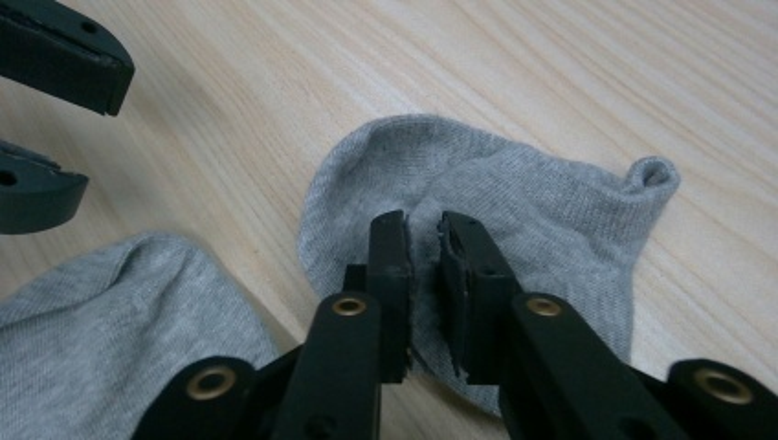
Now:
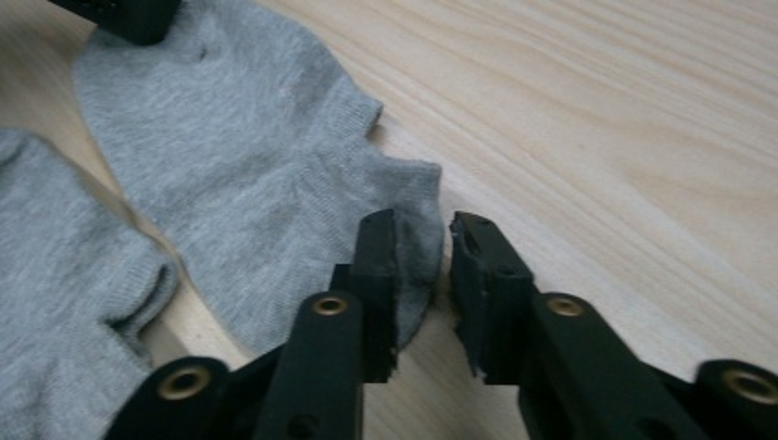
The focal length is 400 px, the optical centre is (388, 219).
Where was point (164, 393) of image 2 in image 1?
on the gripper
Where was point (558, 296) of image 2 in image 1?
on the gripper
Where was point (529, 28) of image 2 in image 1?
out of view
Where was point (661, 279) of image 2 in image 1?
out of view
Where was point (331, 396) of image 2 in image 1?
on the gripper
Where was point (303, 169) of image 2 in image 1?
hidden
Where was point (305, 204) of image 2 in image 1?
hidden
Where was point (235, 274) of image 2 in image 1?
out of view
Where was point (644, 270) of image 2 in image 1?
out of view
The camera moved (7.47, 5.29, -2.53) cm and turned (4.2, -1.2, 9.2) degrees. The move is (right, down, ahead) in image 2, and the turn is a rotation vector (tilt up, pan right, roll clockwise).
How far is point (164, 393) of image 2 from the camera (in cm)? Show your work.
In image 1: it moves with the camera, so can't triangulate
Depth ≈ 5.5 cm
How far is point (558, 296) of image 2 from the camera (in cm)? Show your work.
In image 1: it moves with the camera, so can't triangulate
Depth ≈ 7.0 cm
